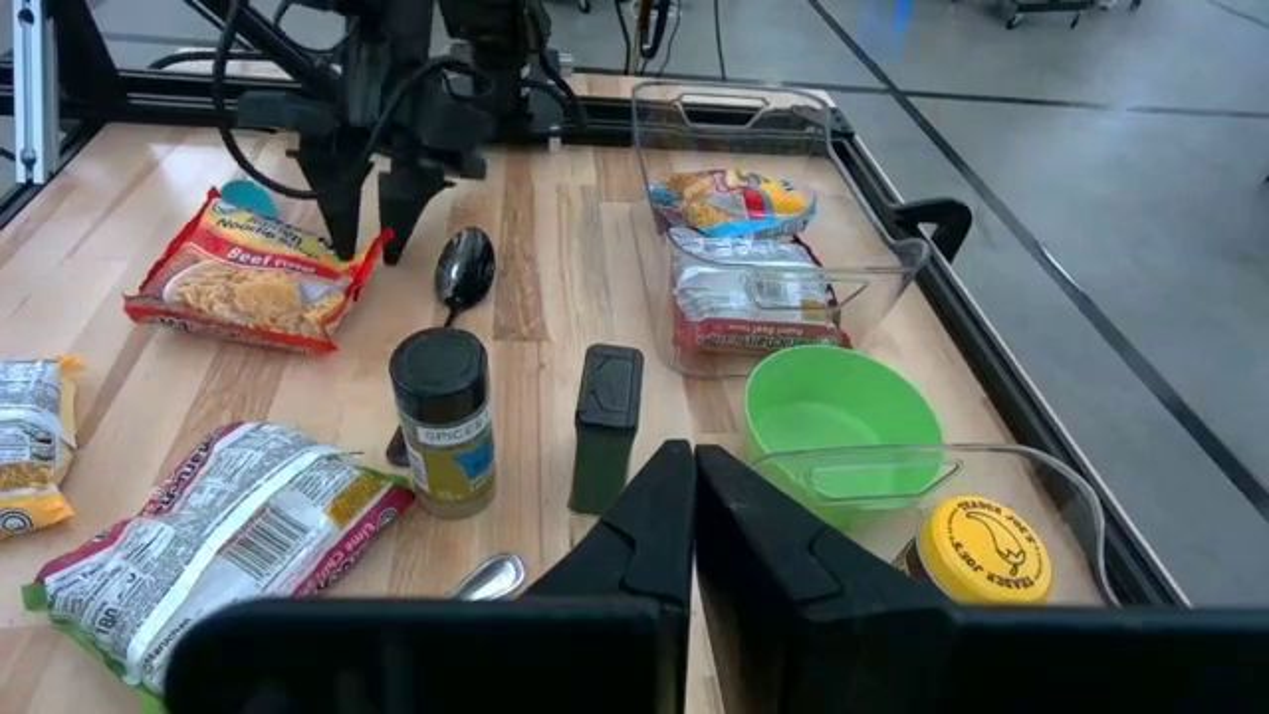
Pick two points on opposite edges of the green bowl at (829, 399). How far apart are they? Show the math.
Physical size ≈ 11.8 cm
Edge pixels: (753, 371), (923, 491)
Size in the image = sqrt((923 - 753)^2 + (491 - 371)^2) = 208 px
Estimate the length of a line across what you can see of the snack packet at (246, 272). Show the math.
Physical size ≈ 12.7 cm
Edge pixels: (164, 253), (355, 298)
Size in the image = sqrt((355 - 164)^2 + (298 - 253)^2) = 196 px
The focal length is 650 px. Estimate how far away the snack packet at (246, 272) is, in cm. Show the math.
Depth = focal length * physical size / size in the image = 650 * 12.7 / 196 = 42.1 cm
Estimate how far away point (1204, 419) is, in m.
1.810
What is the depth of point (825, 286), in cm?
44.8
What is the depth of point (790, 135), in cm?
69.2
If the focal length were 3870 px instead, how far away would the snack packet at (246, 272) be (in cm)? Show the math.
Depth = focal length * physical size / size in the image = 3870 * 12.7 / 196 = 250.8 cm
